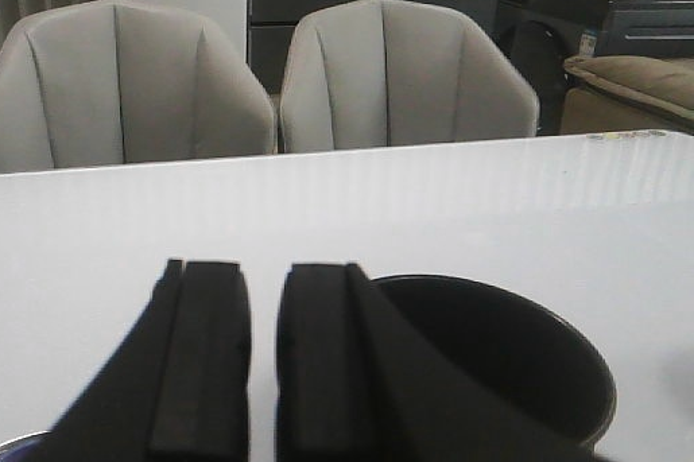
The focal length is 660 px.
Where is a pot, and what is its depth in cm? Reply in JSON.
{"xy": [506, 356], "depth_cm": 43.8}
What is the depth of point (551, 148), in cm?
96.5
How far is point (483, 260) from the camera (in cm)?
66.8
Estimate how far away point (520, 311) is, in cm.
43.0
